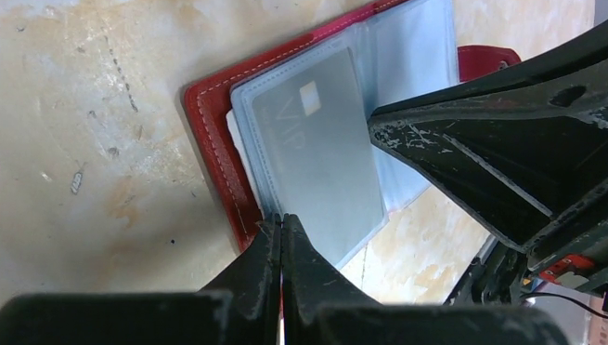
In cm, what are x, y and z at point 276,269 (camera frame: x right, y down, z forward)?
(-0.7, 2.3, 9.5)

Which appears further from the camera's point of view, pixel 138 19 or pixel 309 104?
pixel 309 104

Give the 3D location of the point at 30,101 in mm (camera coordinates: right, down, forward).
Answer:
(-68, -17, 95)

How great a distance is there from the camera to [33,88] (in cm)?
9.5

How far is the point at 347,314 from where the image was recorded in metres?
0.03

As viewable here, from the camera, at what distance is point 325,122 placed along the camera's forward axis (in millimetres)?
160

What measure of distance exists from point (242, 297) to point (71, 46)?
78 millimetres

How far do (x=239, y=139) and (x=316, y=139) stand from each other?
0.04 metres

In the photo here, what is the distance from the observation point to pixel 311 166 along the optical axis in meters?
0.16

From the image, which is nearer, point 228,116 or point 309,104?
point 228,116

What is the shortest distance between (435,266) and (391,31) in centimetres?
16.6

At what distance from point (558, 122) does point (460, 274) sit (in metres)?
0.20

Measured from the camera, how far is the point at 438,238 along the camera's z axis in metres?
0.27

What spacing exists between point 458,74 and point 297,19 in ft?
0.39

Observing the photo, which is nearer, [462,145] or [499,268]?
[462,145]

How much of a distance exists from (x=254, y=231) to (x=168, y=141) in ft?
0.15

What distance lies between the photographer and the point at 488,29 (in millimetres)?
271

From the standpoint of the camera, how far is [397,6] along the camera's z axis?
187 millimetres

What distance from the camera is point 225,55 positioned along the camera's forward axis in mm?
132

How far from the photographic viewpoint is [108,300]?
0.107ft

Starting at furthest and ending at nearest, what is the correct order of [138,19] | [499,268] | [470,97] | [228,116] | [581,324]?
[581,324] > [499,268] > [470,97] > [228,116] > [138,19]

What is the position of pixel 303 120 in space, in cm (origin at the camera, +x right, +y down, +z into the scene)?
(-0.1, -2.0, 15.2)

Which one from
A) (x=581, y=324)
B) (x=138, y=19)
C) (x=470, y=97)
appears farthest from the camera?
(x=581, y=324)
